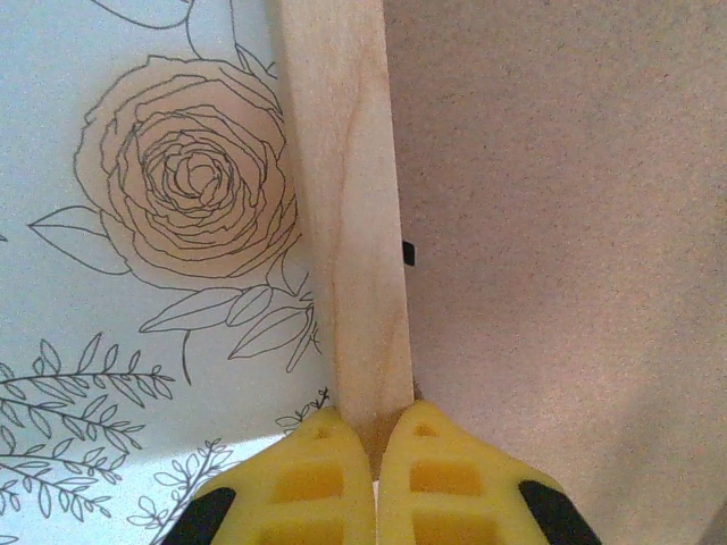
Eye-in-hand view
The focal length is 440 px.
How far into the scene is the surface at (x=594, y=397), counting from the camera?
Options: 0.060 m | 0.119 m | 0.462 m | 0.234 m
0.119 m

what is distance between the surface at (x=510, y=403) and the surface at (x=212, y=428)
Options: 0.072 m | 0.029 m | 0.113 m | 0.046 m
0.072 m

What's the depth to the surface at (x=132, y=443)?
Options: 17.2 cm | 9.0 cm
9.0 cm

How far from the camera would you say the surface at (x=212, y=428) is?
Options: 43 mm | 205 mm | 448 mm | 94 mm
94 mm

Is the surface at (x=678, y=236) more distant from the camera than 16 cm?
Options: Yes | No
No

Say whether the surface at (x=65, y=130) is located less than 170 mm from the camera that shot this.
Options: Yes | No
Yes

